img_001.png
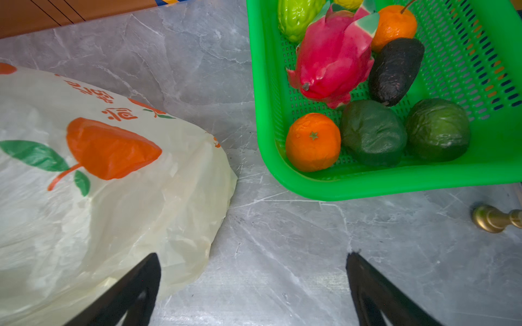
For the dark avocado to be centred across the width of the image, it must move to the left.
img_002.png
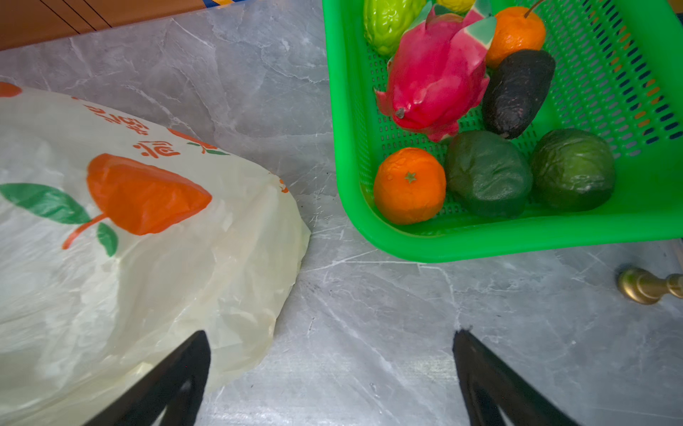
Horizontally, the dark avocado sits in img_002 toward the right.
